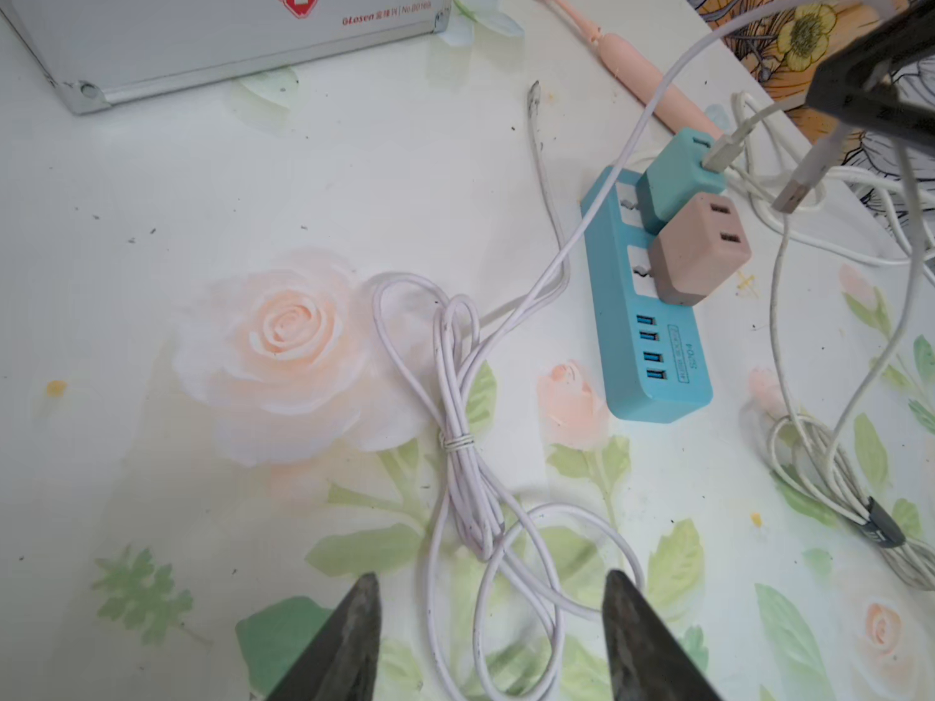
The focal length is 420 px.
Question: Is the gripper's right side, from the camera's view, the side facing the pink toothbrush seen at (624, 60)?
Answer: yes

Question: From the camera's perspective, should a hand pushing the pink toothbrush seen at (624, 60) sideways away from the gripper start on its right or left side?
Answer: left

